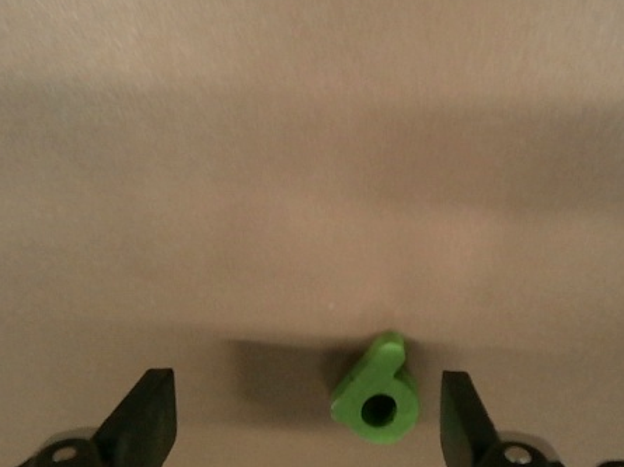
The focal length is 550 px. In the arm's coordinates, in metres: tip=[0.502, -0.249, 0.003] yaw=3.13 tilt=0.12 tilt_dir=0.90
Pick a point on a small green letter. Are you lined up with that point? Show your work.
Small green letter: pixel (375, 400)
Where the gripper would land: (311, 391)
Error right in the picture ≈ 0.020 m
Error up in the picture ≈ -0.002 m
Picture right, in the arm's axes = (cos(yaw), sin(yaw)) = (cos(3.13), sin(3.13)) = (-1.000, 0.012)
Picture up, in the arm's axes = (-sin(yaw), cos(yaw)) = (-0.012, -1.000)
Move = error right × picture right + error up × picture up = 0.020 × (-1.000, 0.012) + (-0.002) × (-0.012, -1.000) = (-0.020, 0.002) m
New position = tip + move = (0.502, -0.249) + (-0.020, 0.002) = (0.482, -0.247) m
Length of the move = √((-0.020)² + 0.002²) = 0.02010 m
Lined up (within 0.02 m)? 0.02010 ≥ 0.02, so no
